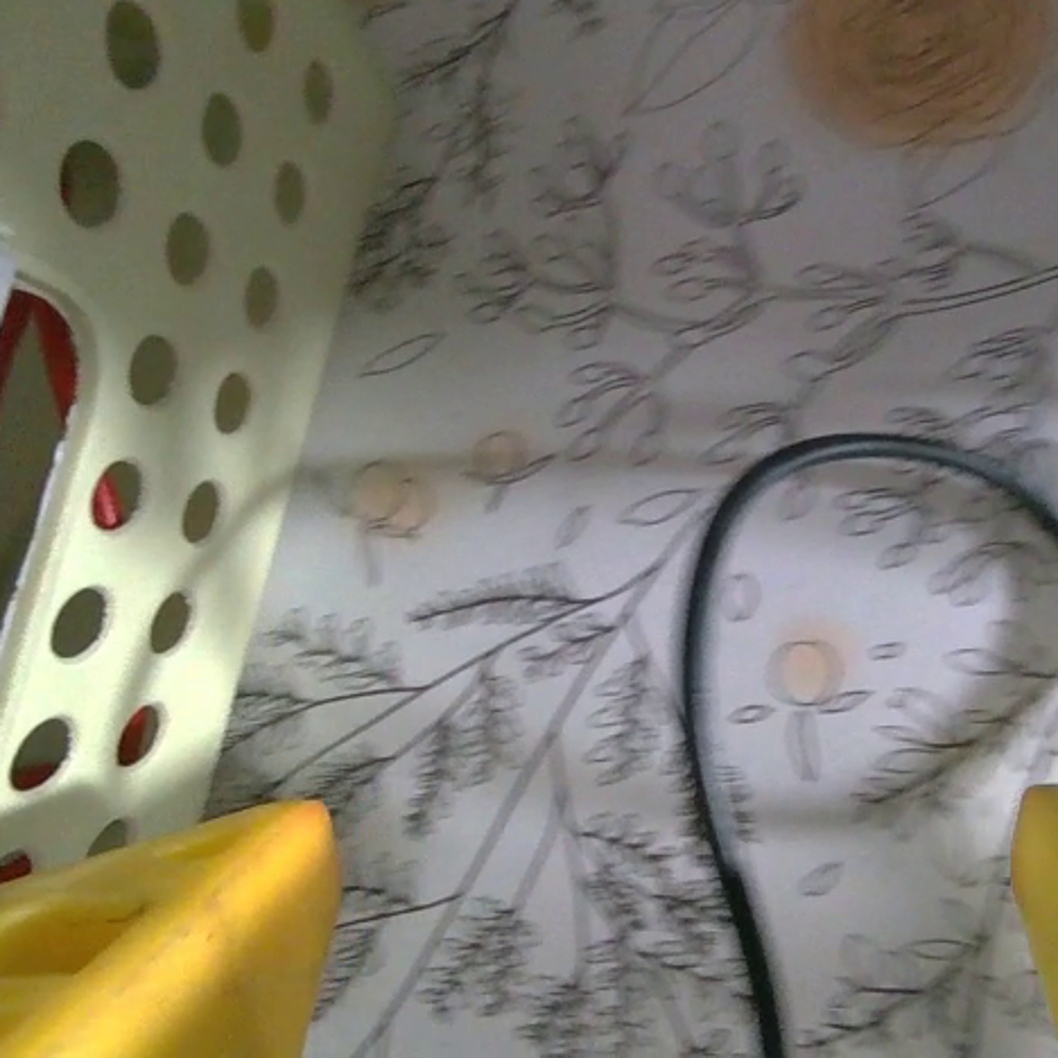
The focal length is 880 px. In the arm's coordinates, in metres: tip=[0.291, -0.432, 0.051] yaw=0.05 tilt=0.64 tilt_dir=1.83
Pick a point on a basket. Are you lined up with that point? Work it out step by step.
Basket: pixel (175, 170)
Spot straight below the gripper: (704, 798)
Error right in the image ~ -0.050 m
Error up in the image ~ 0.072 m
Image right, in the arm's axes = (cos(yaw), sin(yaw)) = (cos(0.05), sin(0.05)) = (0.999, 0.050)
Image up, in the arm's axes = (-sin(yaw), cos(yaw)) = (-0.050, 0.999)
Move = error right * image right + error up * image up = -0.050 * (0.999, 0.050) + 0.072 * (-0.050, 0.999) = (-0.054, 0.069) m
Target = tip + move = (0.291, -0.432) + (-0.054, 0.069) = (0.237, -0.363) m
Distance to move = sqrt((-0.054)**2 + 0.069**2) = 0.088 m
Lined up (within 0.02 m)? 0.088 >= 0.02, so no
